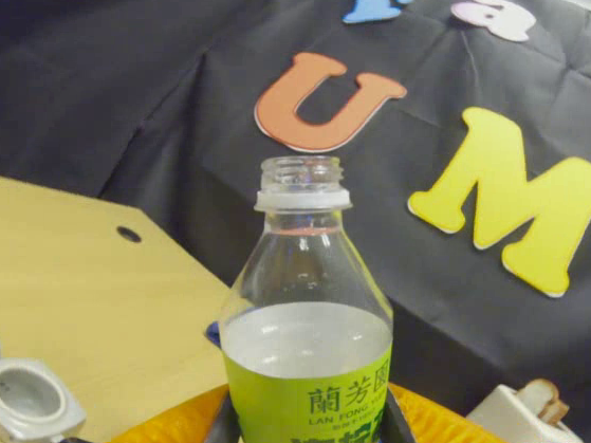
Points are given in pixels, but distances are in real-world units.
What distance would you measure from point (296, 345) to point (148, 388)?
0.28m

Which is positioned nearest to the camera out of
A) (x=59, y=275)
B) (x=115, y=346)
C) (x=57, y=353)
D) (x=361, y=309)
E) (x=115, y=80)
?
(x=361, y=309)

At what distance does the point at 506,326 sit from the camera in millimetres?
487

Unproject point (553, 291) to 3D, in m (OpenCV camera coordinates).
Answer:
(0.463, 0.137, 0.468)

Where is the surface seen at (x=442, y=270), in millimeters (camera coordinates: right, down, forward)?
(266, 99, 569)

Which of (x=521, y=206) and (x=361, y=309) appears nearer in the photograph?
(x=361, y=309)

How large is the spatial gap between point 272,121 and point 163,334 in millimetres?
630

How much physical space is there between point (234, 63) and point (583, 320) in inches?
45.22

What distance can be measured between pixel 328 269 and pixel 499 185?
616 millimetres

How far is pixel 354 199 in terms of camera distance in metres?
0.68

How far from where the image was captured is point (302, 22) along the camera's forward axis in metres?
0.94

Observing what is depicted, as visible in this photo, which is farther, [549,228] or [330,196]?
[549,228]

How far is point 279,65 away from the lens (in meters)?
0.89

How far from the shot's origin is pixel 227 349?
105 mm

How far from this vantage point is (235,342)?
10.3 cm

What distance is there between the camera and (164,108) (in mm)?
953

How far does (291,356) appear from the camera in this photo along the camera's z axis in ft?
0.31

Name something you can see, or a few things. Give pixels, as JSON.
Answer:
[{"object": "clear water bottle", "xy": [307, 379]}, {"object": "white teapot", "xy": [24, 400]}]
